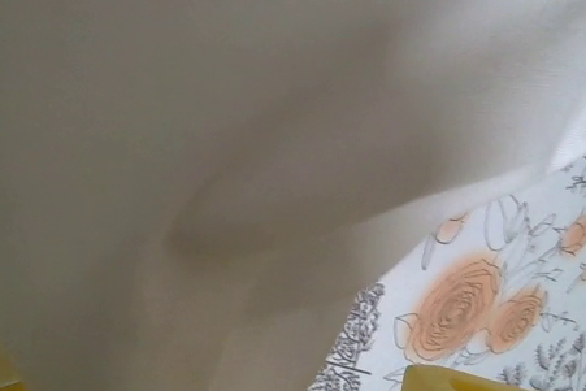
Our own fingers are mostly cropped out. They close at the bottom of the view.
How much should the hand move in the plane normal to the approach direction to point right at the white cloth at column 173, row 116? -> Left 0.012 metres, up 0.050 metres
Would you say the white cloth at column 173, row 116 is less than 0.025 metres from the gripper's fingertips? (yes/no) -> No
